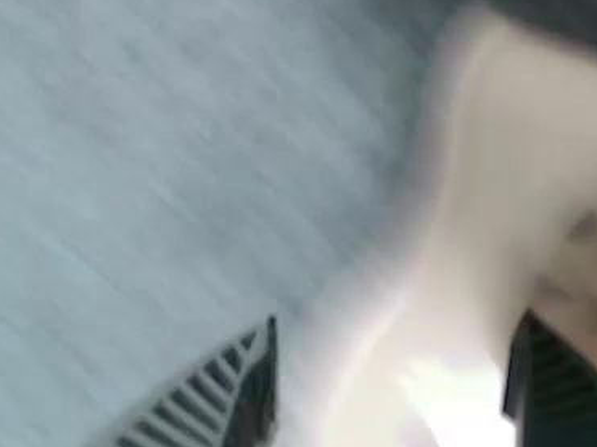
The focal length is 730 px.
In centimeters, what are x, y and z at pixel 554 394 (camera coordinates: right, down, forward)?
(3.7, 2.5, 10.4)

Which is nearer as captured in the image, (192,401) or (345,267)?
(192,401)

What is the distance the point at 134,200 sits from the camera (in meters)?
0.21

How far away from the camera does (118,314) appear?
22.2cm

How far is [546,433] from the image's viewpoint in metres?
0.10

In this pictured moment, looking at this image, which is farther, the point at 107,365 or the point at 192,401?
the point at 107,365

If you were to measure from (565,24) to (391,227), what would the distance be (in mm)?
65

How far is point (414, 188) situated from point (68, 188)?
99mm

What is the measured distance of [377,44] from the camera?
0.18 meters

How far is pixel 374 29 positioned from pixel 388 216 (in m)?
0.05

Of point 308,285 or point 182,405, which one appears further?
point 308,285

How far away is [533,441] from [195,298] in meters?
0.13

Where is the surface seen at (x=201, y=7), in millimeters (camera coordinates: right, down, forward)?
(-24, -55, 186)

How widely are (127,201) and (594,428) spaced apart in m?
0.15

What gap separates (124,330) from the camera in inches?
8.76

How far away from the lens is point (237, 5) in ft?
0.60

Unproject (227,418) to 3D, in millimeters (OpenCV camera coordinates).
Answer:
(-10, 28, 106)

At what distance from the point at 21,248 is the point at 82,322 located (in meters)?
0.03

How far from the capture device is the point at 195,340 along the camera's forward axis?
217 mm

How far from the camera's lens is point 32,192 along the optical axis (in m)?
0.22

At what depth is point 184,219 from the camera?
20.6 centimetres
